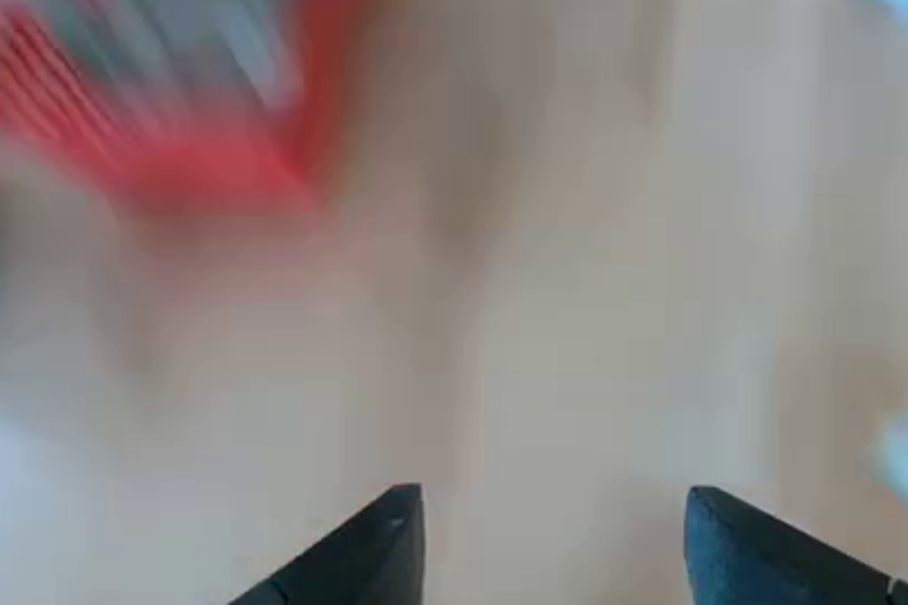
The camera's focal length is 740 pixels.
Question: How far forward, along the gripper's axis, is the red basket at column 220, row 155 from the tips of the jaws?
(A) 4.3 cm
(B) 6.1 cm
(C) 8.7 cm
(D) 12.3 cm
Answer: D

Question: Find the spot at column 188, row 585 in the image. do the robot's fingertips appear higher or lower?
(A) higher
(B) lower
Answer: A

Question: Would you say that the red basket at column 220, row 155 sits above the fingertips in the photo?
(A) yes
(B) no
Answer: A

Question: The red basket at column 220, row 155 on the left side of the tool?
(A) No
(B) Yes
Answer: B

